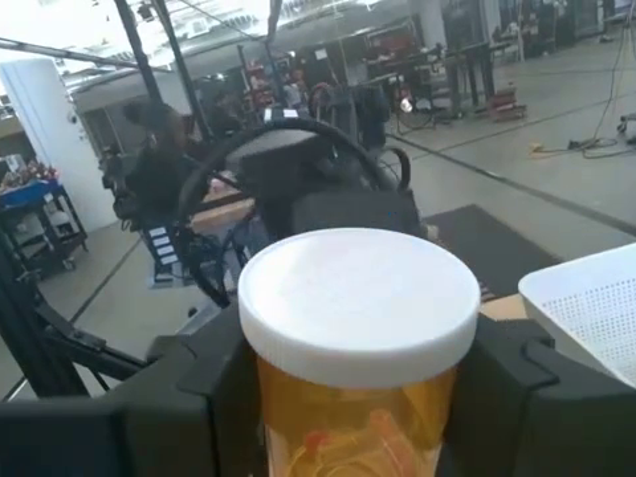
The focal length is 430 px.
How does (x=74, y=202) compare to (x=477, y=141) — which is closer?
(x=74, y=202)

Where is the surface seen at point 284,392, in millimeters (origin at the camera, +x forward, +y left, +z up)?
(67, 5, -24)

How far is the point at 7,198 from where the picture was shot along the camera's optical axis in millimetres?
3515

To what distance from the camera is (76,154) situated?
405.0 cm

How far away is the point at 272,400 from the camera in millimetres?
72

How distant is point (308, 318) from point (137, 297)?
3.25m

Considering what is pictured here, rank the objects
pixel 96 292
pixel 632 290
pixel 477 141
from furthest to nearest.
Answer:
1. pixel 477 141
2. pixel 96 292
3. pixel 632 290

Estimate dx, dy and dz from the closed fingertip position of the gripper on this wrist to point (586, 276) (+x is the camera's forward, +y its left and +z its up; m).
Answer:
(0.207, -0.188, -0.009)

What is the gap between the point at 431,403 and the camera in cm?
6.9

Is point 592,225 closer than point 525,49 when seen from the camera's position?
Yes

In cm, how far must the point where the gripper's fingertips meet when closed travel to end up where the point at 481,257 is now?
271.1

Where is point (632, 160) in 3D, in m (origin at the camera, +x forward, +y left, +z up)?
(3.389, -2.465, 0.608)

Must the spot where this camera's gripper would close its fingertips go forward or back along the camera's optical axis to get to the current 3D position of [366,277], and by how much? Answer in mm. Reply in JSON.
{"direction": "back", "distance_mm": 35}

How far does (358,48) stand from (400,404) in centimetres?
489.8

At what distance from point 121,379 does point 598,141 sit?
4473 mm

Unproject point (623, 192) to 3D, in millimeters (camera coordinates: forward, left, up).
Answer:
(2938, -2074, 311)

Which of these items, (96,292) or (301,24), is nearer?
(96,292)

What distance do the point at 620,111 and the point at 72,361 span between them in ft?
17.31

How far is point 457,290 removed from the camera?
0.236ft

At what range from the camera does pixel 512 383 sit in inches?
2.65

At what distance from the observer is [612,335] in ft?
1.08

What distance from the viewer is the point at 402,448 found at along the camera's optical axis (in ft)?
0.22

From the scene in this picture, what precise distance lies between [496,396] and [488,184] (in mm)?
3970

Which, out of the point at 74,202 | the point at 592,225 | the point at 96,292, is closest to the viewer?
the point at 592,225

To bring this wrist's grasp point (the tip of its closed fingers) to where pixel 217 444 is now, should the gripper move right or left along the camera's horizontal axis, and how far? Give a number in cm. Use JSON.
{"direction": "left", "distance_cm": 2.1}

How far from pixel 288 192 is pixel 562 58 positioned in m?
5.57

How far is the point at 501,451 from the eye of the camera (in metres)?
0.07
